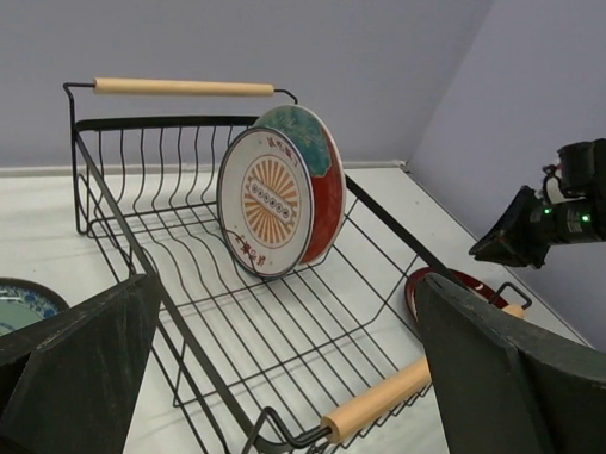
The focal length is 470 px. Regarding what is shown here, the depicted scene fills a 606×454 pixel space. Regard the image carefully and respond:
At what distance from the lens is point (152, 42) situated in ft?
2.127

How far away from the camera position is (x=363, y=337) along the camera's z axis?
0.615 metres

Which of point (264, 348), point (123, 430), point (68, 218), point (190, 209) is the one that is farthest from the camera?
point (190, 209)

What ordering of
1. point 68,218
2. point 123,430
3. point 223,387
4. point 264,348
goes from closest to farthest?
point 123,430 < point 223,387 < point 264,348 < point 68,218

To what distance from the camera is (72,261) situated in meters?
0.562

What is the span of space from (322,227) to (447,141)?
58.2cm

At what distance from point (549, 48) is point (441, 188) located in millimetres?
348

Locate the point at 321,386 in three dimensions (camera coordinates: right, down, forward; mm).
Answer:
(21, 184, 534)

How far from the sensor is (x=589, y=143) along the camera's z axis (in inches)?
21.78

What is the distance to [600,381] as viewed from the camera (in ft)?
0.202

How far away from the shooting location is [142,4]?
0.610 metres

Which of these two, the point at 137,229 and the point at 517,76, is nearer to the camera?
the point at 137,229

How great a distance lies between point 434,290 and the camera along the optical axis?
132 millimetres

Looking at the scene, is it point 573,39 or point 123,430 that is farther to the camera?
point 573,39

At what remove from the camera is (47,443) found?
0.086 m

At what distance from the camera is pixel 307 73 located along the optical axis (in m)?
0.810

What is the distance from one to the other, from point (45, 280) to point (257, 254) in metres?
0.256

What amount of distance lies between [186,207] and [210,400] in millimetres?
328

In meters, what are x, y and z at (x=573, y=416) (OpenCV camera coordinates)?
(0.038, 0.027, 0.065)

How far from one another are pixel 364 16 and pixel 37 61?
50.4cm

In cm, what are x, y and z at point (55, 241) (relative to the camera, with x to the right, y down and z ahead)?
(-30.8, 1.8, 57.8)
